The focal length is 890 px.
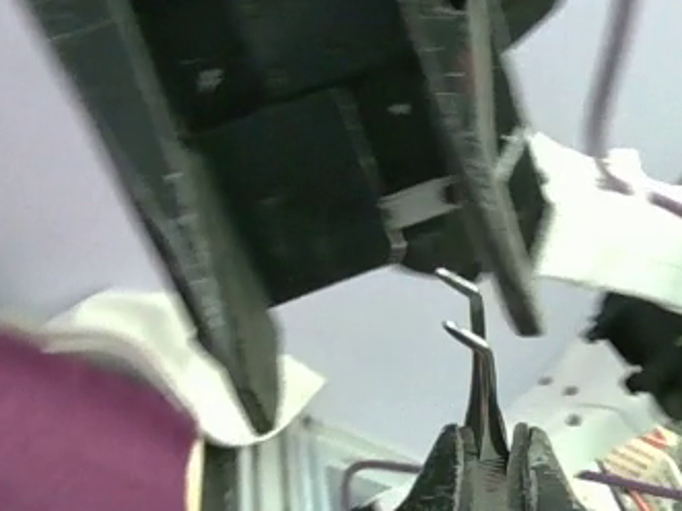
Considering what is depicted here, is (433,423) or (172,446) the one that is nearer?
(172,446)

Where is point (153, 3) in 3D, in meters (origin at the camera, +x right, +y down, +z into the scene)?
(-0.044, -0.061, 0.235)

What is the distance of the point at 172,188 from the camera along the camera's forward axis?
8.03 inches

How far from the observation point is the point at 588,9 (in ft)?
2.403

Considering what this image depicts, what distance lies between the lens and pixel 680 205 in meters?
0.449

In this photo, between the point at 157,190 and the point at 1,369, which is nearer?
the point at 157,190

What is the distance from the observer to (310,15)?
0.232 m

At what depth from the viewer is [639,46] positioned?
75.5 cm

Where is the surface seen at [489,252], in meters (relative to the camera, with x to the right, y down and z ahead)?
(0.032, -0.001, 0.187)

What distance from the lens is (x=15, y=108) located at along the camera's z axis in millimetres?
742

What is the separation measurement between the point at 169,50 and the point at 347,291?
61.5cm

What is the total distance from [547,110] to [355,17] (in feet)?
1.865

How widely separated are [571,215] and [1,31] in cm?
48.9

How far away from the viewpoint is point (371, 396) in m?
0.907

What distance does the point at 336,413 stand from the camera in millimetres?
913

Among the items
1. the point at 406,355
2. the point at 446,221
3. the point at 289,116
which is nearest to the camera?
the point at 289,116

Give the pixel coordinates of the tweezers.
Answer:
[474, 369]

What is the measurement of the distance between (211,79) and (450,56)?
0.218 feet
